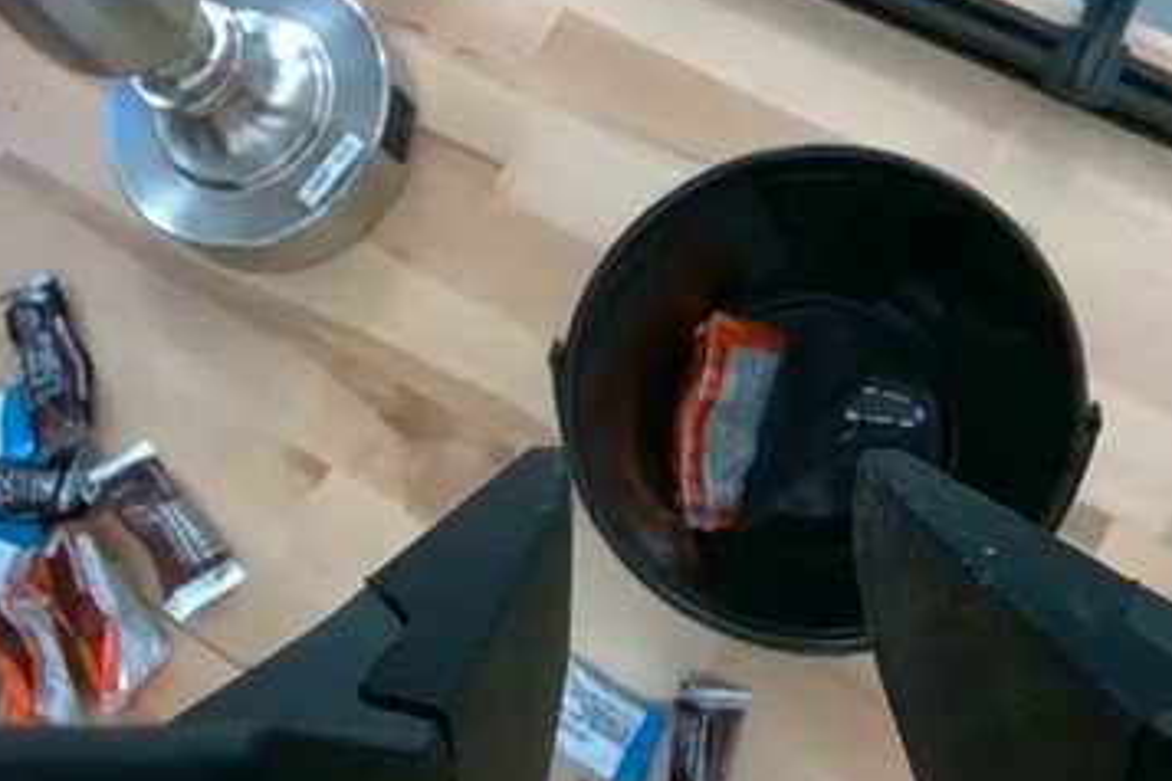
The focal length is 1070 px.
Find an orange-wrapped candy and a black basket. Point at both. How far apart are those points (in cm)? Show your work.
Orange-wrapped candy: pixel (727, 415), depth ~ 40.5 cm
Black basket: pixel (828, 401), depth ~ 41.5 cm
Gap across the image ~ 4.1 cm
Depth gap = 41.5 - 40.5 = 1.0 cm
Total distance = sqrt(gap across the image**2 + depth gap**2) = sqrt(4.1**2 + 1.0**2) = 4.2 cm
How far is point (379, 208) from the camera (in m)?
0.457
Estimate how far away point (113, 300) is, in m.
0.472
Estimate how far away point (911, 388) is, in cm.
41.1
